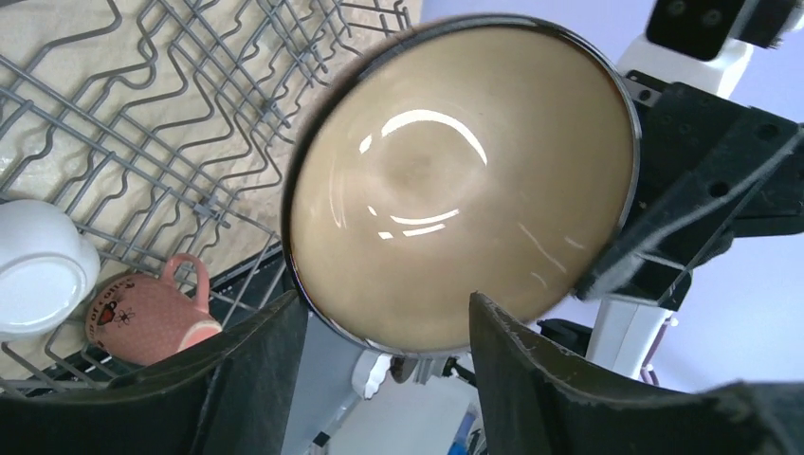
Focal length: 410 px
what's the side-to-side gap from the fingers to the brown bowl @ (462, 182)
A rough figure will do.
3 centimeters to the right
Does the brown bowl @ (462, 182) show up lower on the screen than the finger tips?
no
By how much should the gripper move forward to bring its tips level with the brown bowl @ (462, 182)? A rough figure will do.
approximately 5 centimeters
